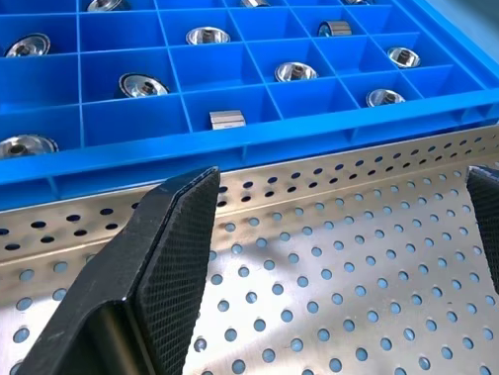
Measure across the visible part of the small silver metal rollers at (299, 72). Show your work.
Actual span: about 3.1 cm
Endpoints: (275, 72), (315, 72)
Apparent span = 315 - 275 = 40 px
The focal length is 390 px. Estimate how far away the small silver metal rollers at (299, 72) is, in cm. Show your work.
Depth = focal length * actual span / apparent span = 390 * 3.1 / 40 = 30.2 cm
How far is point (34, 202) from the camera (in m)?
0.18
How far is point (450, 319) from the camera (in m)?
0.22
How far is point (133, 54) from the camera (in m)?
0.27
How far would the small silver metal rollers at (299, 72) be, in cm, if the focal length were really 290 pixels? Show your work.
Depth = focal length * actual span / apparent span = 290 * 3.1 / 40 = 22.5 cm
